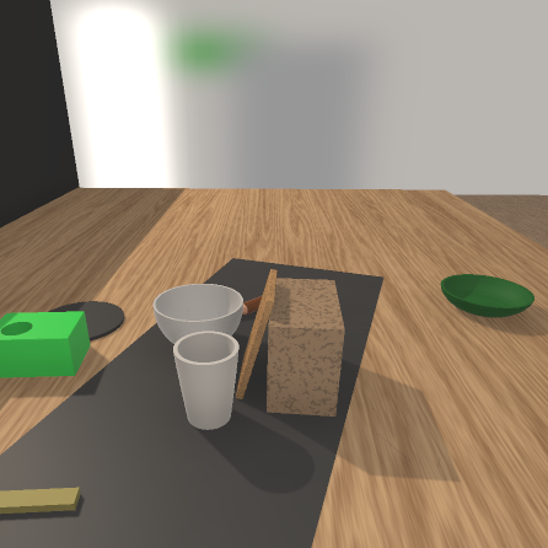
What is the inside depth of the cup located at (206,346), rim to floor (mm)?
57
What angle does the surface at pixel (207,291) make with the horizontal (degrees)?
84
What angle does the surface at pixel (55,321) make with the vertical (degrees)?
90
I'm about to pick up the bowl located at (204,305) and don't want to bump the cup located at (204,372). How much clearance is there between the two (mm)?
47
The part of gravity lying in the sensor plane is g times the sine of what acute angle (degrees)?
68
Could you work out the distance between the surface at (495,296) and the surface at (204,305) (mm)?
352
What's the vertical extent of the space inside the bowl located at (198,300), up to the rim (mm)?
44
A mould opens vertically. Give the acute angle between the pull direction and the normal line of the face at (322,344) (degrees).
90
